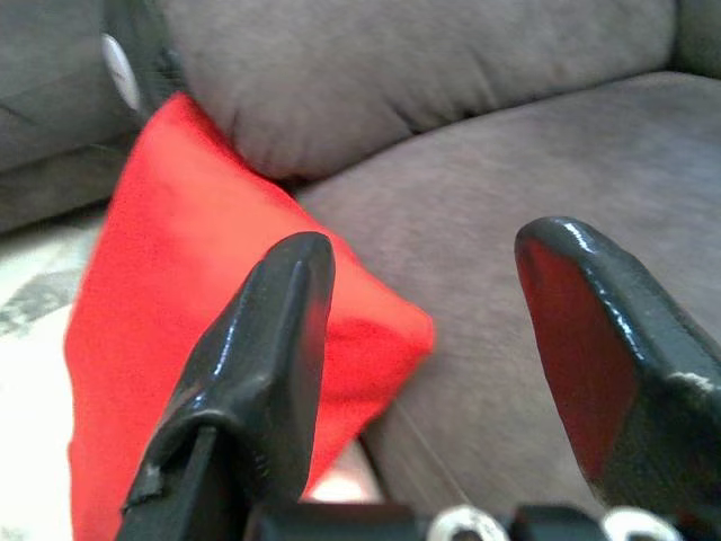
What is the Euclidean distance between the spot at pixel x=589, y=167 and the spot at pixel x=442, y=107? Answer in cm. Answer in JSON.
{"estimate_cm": 13.7}
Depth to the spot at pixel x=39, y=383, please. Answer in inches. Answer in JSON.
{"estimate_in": 29.8}
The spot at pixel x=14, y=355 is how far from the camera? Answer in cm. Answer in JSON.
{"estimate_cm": 79.7}
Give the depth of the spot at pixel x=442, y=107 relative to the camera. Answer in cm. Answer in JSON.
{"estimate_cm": 41.1}
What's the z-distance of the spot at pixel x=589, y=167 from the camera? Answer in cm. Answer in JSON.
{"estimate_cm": 38.0}
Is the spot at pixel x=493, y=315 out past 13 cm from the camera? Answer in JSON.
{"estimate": true}
